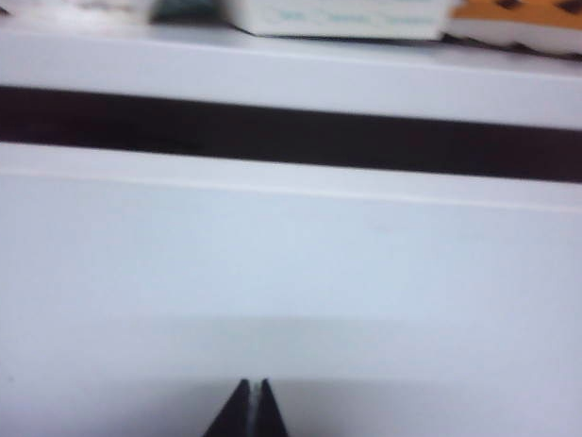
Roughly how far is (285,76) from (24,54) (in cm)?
8.6

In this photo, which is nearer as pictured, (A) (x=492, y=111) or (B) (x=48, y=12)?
(A) (x=492, y=111)

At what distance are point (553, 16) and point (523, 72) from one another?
132 mm

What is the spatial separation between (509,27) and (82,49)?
0.25 metres

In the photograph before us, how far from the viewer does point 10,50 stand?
0.14 metres

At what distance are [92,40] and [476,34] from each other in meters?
0.26

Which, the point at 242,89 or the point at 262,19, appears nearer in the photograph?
the point at 242,89

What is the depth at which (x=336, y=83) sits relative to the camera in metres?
0.15

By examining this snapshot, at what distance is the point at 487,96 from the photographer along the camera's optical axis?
153 mm

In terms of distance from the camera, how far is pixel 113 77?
0.15m

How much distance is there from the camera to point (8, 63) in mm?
144

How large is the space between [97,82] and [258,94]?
0.05 meters

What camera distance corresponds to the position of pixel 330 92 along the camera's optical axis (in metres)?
0.15

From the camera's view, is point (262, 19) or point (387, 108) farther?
point (262, 19)

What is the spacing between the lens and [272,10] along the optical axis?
21.0 centimetres

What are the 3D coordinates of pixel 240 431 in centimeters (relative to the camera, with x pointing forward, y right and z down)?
(8.1, -1.0, 4.0)

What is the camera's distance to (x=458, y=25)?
0.999 ft

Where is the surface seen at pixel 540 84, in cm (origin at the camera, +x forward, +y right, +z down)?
(15.2, 8.8, -4.7)

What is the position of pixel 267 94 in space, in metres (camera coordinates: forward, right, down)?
(0.150, -0.008, -0.043)

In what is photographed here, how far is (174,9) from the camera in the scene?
239 millimetres

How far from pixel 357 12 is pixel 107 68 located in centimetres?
13.3
